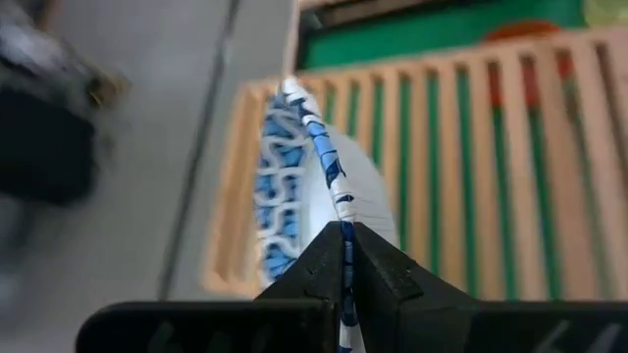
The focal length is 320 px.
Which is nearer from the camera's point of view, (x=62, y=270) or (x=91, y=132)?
(x=62, y=270)

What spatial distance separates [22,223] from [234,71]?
6.113 ft

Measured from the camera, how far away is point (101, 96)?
233.3cm

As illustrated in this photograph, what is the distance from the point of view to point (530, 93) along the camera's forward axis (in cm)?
28.4

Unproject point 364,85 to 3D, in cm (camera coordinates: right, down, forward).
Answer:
(5.1, -10.1, 34.2)

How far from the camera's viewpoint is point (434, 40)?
20.28 inches

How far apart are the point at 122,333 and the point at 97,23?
3.588 metres

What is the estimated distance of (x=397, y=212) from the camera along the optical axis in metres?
0.290

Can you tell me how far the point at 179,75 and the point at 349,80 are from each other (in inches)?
79.98

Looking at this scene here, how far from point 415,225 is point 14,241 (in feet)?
9.524

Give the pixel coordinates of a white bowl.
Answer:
(295, 186)

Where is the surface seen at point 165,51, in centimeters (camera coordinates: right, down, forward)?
(-106.3, -90.0, 221.2)

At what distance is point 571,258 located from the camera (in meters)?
0.229

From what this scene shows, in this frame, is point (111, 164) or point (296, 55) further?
point (111, 164)

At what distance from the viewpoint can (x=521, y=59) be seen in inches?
11.35

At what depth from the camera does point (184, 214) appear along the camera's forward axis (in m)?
1.655

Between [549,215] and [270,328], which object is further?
[549,215]

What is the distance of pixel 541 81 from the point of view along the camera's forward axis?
0.273m
